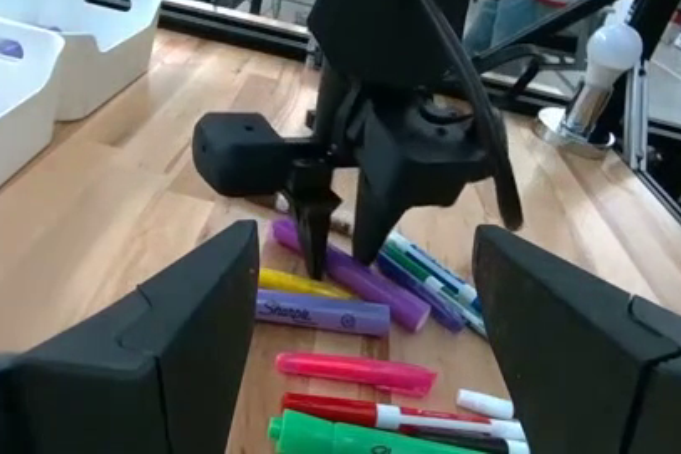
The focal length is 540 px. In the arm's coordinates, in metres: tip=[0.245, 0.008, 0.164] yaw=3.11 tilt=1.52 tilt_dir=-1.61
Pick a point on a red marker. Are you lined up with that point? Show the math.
Red marker: pixel (360, 412)
Spot straight below the gripper: below the picture
Error right in the picture ≈ 0.039 m
Error up in the picture ≈ 0.100 m
Picture right, in the arm's axes = (cos(yaw), sin(yaw)) = (cos(3.11), sin(3.11)) = (-1.000, 0.032)
Picture up, in the arm's axes = (-sin(yaw), cos(yaw)) = (-0.032, -1.000)
Move = error right × picture right + error up × picture up = 0.039 × (-1.000, 0.032) + 0.100 × (-0.032, -1.000) = (-0.042, -0.099) m
New position = tip + move = (0.245, 0.008) + (-0.042, -0.099) = (0.203, -0.091) m
Length of the move = √((-0.042)² + (-0.099)²) = 0.108 m
Lined up (within 0.02 m)? 0.108 ≥ 0.02, so no
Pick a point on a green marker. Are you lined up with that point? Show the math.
Green marker: pixel (300, 429)
Spot straight below the gripper: below the picture
Error right in the picture ≈ 0.008 m
Error up in the picture ≈ 0.081 m
Picture right, in the arm's axes = (cos(yaw), sin(yaw)) = (cos(3.11), sin(3.11)) = (-1.000, 0.032)
Picture up, in the arm's axes = (-sin(yaw), cos(yaw)) = (-0.032, -1.000)
Move = error right × picture right + error up × picture up = 0.008 × (-1.000, 0.032) + 0.081 × (-0.032, -1.000) = (-0.011, -0.081) m
New position = tip + move = (0.245, 0.008) + (-0.011, -0.081) = (0.234, -0.073) m
Length of the move = √((-0.011)² + (-0.081)²) = 0.082 m
Lined up (within 0.02 m)? 0.082 ≥ 0.02, so no
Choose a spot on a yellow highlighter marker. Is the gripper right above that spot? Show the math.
Yellow highlighter marker: pixel (275, 278)
Spot straight below the gripper: below the picture
Error right in the picture ≈ -0.013 m
Error up in the picture ≈ 0.185 m
Picture right, in the arm's axes = (cos(yaw), sin(yaw)) = (cos(3.11), sin(3.11)) = (-1.000, 0.032)
Picture up, in the arm's axes = (-sin(yaw), cos(yaw)) = (-0.032, -1.000)
Move = error right × picture right + error up × picture up = -0.013 × (-1.000, 0.032) + 0.185 × (-0.032, -1.000) = (0.007, -0.185) m
New position = tip + move = (0.245, 0.008) + (0.007, -0.185) = (0.252, -0.177) m
Length of the move = √(0.007² + (-0.185)²) = 0.185 m
Lined up (within 0.02 m)? 0.185 ≥ 0.02, so no
